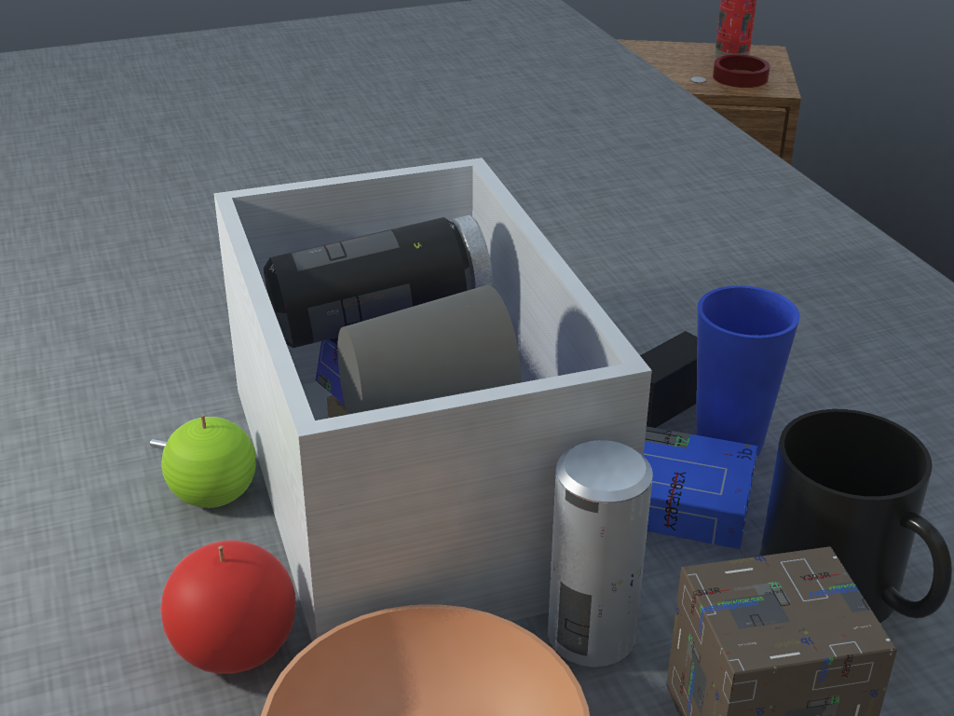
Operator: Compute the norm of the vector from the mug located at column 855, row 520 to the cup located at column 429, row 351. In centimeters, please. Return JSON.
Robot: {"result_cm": 26.3}
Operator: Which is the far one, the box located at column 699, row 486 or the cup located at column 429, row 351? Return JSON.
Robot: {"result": "box"}
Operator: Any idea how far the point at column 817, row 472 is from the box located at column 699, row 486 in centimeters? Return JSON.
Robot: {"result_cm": 7.8}
